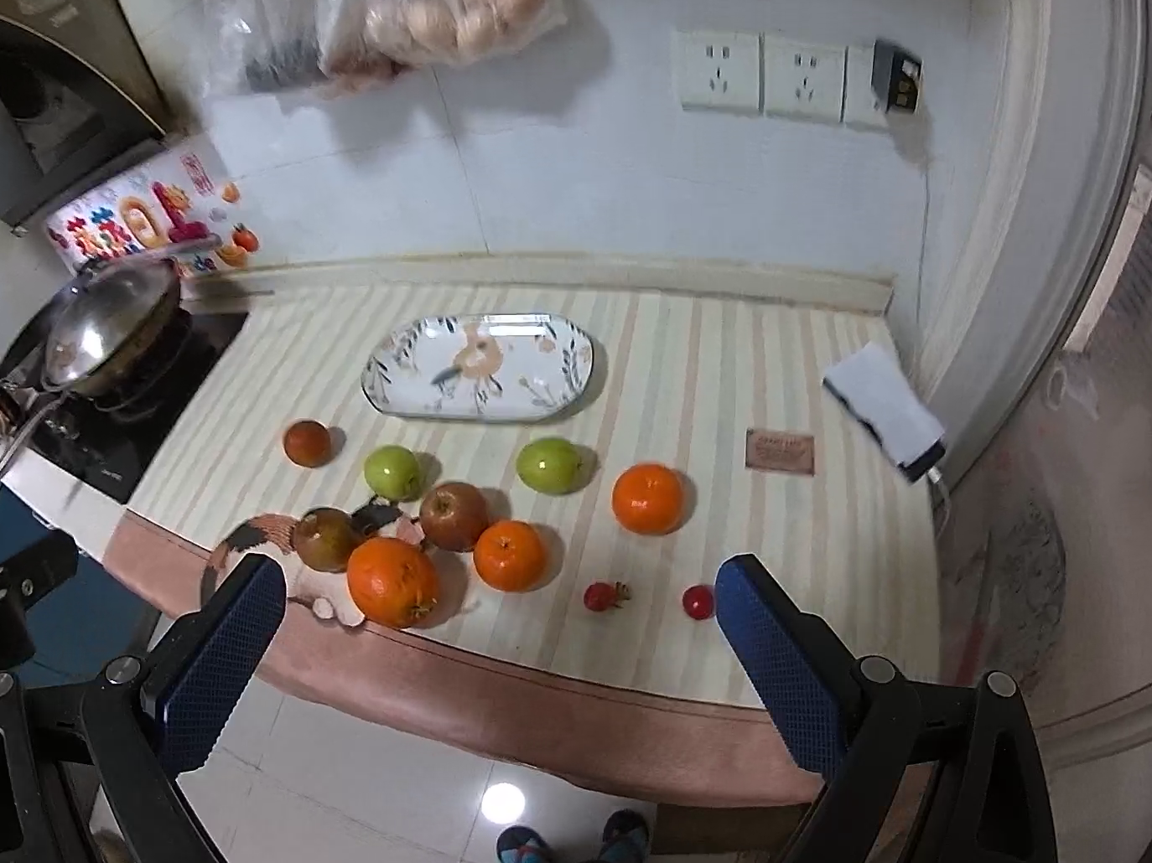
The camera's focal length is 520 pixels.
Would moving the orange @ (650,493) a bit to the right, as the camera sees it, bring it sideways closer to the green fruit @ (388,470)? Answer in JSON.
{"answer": "no"}
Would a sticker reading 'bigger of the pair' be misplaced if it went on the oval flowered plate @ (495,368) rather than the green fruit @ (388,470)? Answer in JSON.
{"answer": "no"}
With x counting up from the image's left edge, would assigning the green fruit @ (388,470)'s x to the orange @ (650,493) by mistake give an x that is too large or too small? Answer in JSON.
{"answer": "too small"}
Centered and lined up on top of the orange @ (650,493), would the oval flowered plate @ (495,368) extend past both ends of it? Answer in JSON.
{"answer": "yes"}
